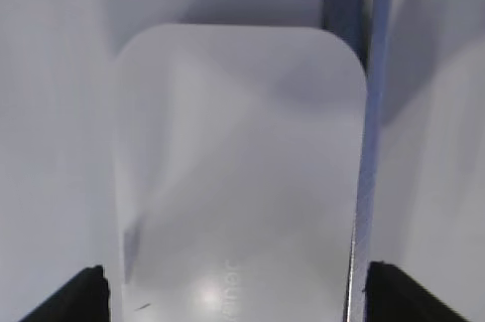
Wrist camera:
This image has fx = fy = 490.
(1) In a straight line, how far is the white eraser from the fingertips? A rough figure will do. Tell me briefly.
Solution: I'd put it at 2 cm.
